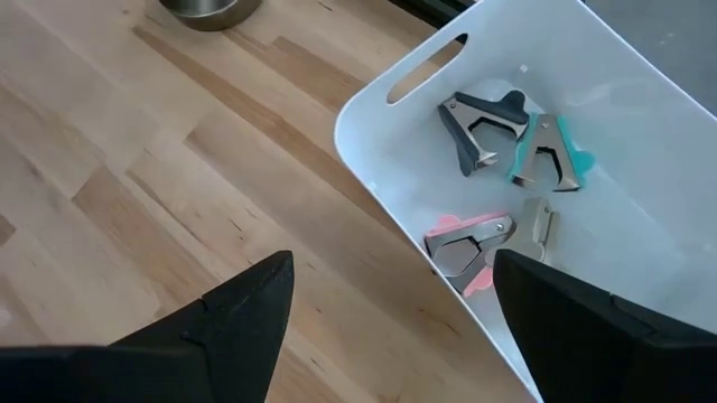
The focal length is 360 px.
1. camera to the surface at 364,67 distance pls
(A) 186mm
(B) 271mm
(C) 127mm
(B) 271mm
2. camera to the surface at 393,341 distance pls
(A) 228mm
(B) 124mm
(A) 228mm
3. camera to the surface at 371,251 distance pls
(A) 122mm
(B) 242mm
(B) 242mm
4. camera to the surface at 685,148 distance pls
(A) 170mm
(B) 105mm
(A) 170mm
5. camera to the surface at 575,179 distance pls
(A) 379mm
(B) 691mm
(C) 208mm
(C) 208mm
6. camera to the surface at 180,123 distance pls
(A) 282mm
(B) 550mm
(A) 282mm
